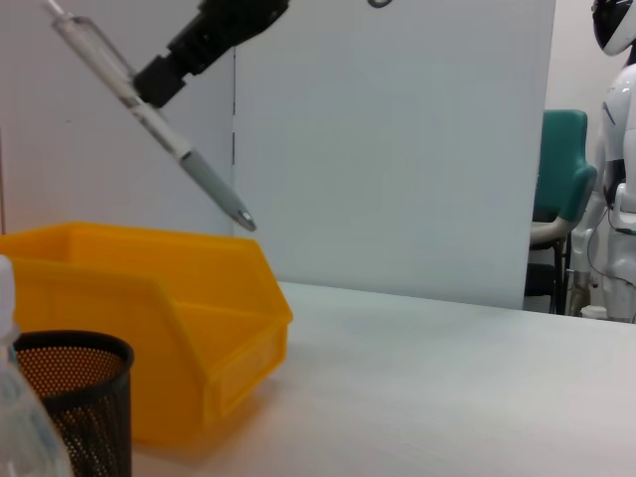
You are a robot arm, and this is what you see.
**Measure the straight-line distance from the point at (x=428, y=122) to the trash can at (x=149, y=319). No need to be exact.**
~49 cm

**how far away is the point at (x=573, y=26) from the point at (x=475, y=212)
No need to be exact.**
~166 cm

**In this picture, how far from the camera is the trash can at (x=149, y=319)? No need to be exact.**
~37 cm

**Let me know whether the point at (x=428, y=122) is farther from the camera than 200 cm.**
No

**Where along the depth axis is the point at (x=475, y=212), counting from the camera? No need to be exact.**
~75 cm

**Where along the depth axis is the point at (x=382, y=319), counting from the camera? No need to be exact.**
~69 cm

